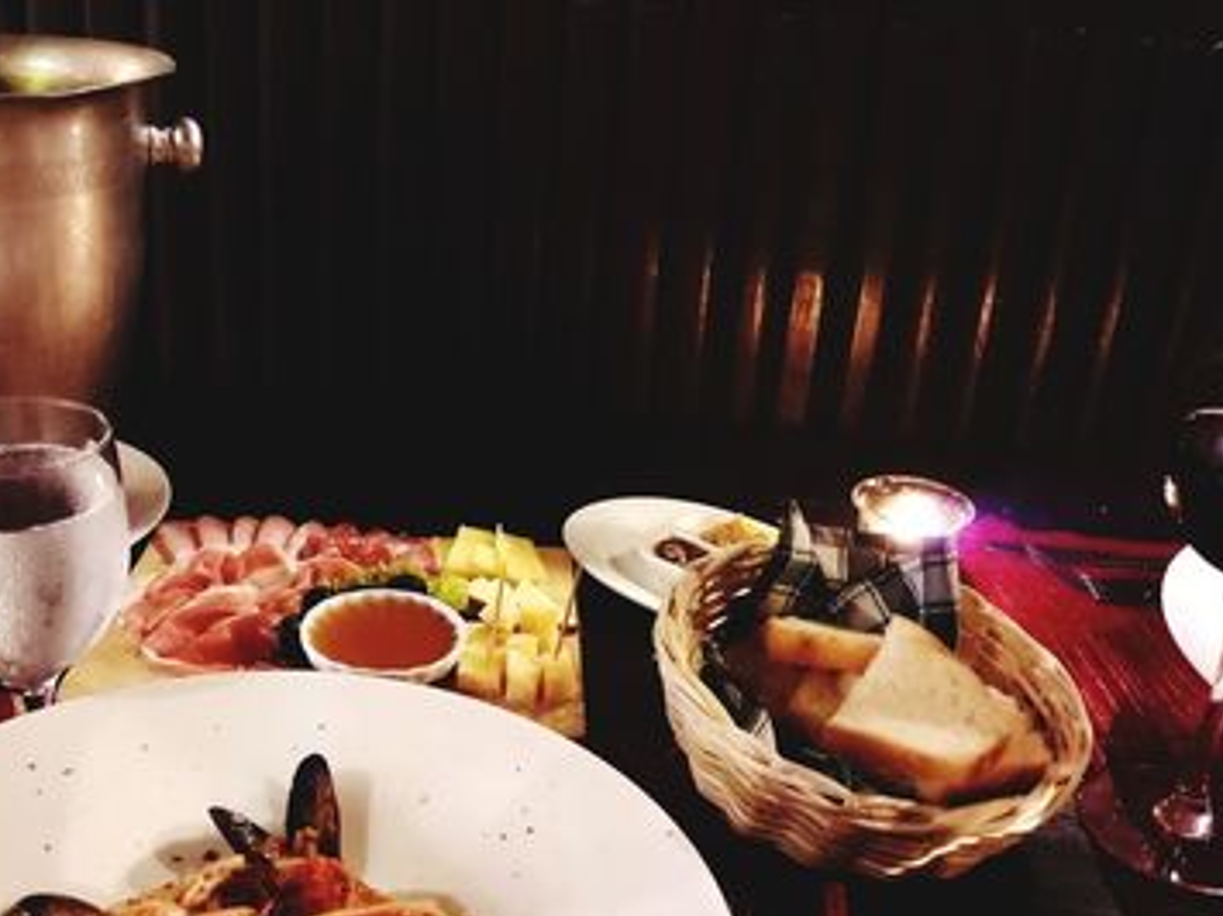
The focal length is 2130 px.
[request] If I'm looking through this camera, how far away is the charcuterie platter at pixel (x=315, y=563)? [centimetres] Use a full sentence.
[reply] The charcuterie platter at pixel (x=315, y=563) is at a depth of 108.6 centimetres.
